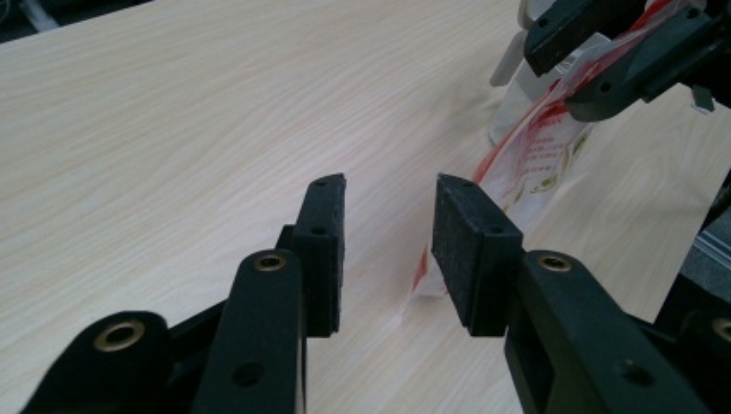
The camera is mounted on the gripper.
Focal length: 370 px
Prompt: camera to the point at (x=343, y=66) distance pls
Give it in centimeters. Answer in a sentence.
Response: The camera is separated from the point at (x=343, y=66) by 41.1 centimeters.

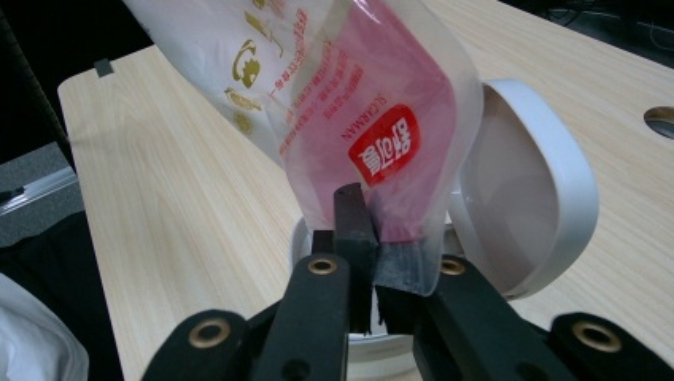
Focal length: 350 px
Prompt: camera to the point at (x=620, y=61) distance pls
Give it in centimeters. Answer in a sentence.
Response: The camera is separated from the point at (x=620, y=61) by 39.3 centimeters.

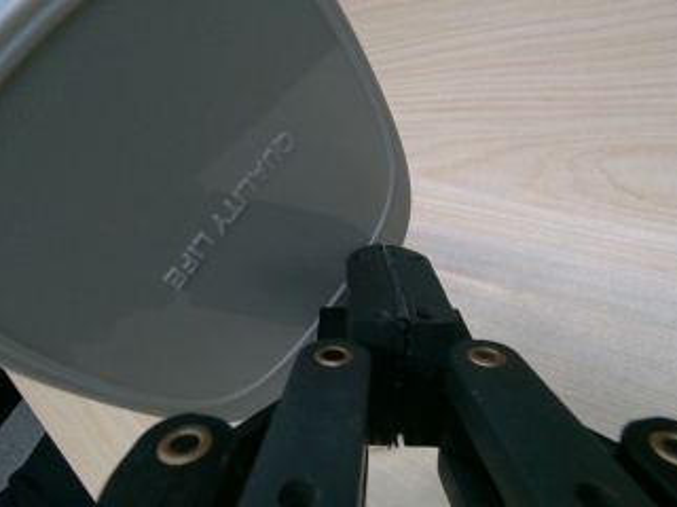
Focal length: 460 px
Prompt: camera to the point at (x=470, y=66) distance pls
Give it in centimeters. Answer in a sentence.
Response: The camera is separated from the point at (x=470, y=66) by 29.4 centimeters.

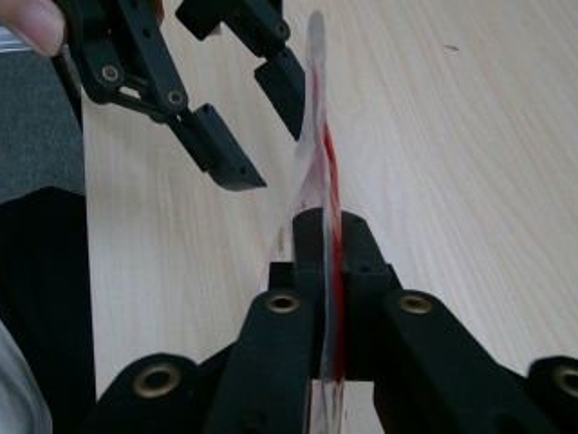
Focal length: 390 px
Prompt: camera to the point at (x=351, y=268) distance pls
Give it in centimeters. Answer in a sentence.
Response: The camera is separated from the point at (x=351, y=268) by 8.1 centimeters.

